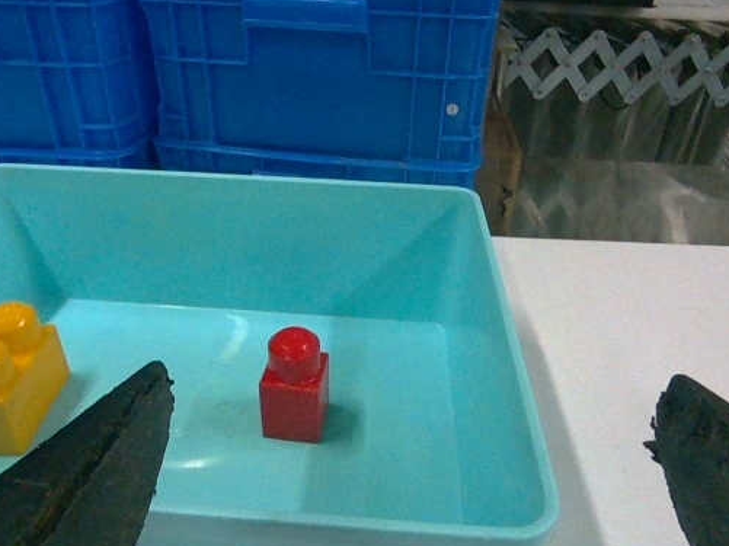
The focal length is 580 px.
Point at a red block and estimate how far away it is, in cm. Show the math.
Location: (297, 385)
Edges: (293, 326), (293, 440)
Span in pixels = 440 − 326 = 114 px
Actual span ≈ 6.0 cm
Distance = focal length × actual span ÷ span in pixels = 580 × 6.0 ÷ 114 = 30.5 cm
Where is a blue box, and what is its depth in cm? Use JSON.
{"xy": [511, 373], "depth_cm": 21.9}
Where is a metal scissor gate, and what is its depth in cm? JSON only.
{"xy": [643, 66], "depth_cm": 126.0}
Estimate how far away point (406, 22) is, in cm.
47.9
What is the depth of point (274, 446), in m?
0.301
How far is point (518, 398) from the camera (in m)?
0.204
